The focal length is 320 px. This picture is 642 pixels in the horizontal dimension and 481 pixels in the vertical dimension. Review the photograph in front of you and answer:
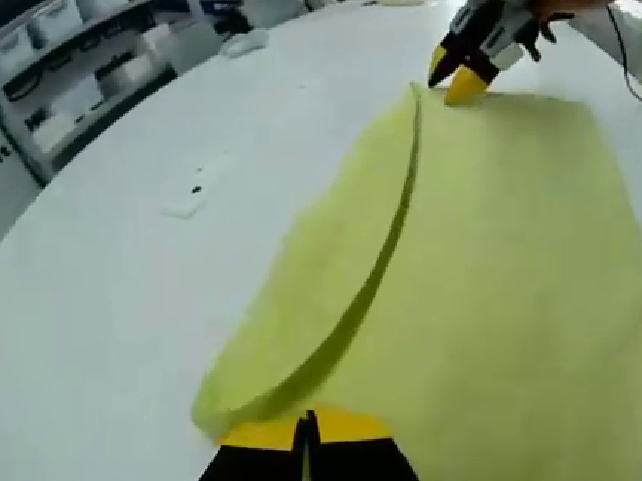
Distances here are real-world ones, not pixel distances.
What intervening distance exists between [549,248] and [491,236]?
1.44 inches

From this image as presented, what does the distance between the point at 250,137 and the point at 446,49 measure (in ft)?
0.74

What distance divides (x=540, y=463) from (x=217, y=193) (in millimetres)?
279

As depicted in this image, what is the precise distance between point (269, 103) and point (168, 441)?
0.38 m

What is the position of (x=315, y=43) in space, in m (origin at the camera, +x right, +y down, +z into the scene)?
(-0.007, -0.445, 0.613)

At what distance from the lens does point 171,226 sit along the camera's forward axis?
0.791ft

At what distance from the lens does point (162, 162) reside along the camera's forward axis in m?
0.34

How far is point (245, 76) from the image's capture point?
0.53m

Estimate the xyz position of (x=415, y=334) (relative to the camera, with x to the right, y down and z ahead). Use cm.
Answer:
(4.3, 4.1, 13.2)

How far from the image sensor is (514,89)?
294mm

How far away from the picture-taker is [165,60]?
1.65 metres

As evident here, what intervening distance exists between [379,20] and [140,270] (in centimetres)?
90.5

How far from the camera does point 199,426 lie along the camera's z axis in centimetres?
12.2

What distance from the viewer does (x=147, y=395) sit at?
14.1cm

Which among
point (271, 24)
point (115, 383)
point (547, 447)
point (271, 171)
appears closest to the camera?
point (547, 447)

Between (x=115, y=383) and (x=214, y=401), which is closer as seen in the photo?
(x=214, y=401)

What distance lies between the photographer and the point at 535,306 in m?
0.12

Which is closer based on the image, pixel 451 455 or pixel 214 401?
pixel 451 455

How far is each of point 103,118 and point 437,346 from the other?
254.0 cm

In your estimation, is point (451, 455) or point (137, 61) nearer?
point (451, 455)

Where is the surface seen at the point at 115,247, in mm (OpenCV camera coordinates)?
(-189, 3, 247)

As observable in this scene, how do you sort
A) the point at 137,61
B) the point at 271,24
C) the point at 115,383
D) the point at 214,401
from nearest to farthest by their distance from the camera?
the point at 214,401 < the point at 115,383 < the point at 271,24 < the point at 137,61

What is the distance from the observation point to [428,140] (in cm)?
23.4
